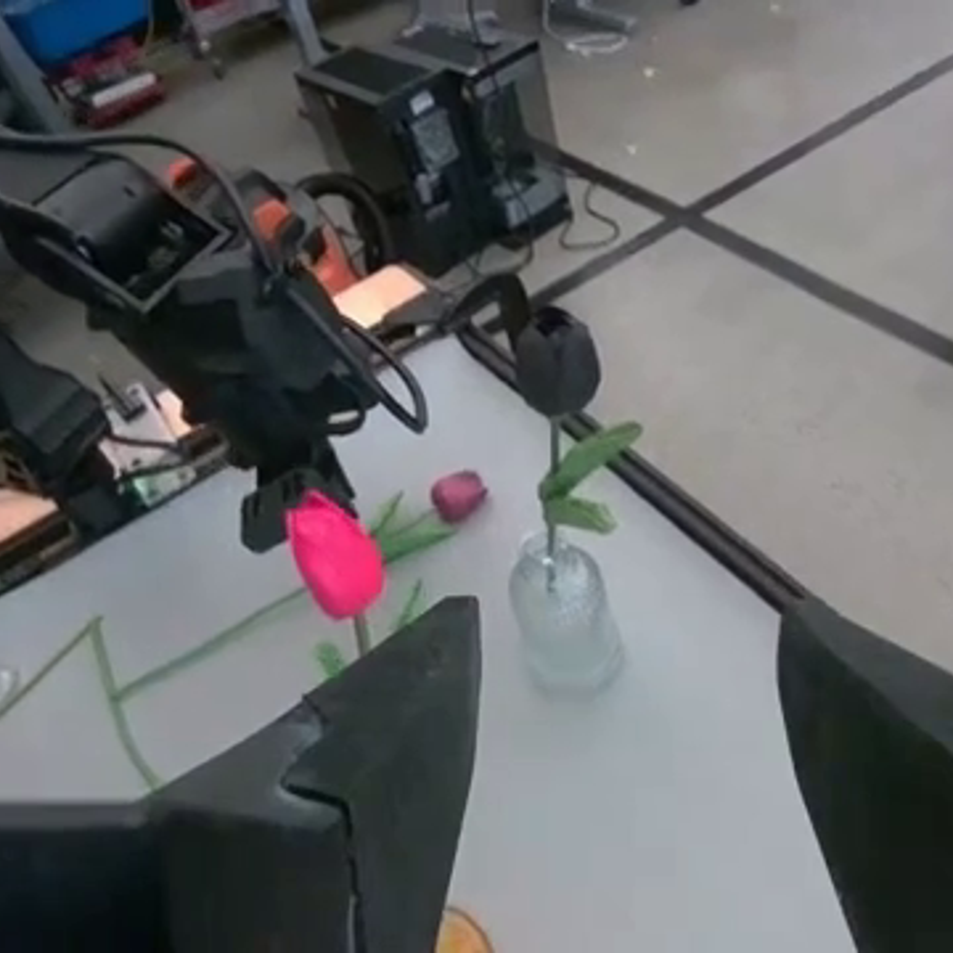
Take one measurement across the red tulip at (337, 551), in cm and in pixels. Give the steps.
True size ≈ 2.5 cm
Edge pixels: (302, 573), (365, 535)
Size in the image = sqrt((365 - 302)^2 + (573 - 535)^2) = 74 px
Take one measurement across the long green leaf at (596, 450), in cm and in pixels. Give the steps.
True size ≈ 5.5 cm
Edge pixels: (540, 493), (633, 423)
Size in the image = sqrt((633 - 540)^2 + (493 - 423)^2) = 116 px
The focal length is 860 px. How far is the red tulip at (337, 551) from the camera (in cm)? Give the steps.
Distance = focal length * true size / size in the image = 860 * 2.5 / 74 = 29.1 cm
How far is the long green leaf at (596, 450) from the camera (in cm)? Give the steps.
Distance = focal length * true size / size in the image = 860 * 5.5 / 116 = 40.8 cm
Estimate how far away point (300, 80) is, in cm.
240.5
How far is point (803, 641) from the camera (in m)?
0.097
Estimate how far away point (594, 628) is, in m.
0.539
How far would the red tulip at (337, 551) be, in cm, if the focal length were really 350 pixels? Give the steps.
Distance = focal length * true size / size in the image = 350 * 2.5 / 74 = 11.8 cm
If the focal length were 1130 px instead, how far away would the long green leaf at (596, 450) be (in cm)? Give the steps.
Distance = focal length * true size / size in the image = 1130 * 5.5 / 116 = 53.6 cm
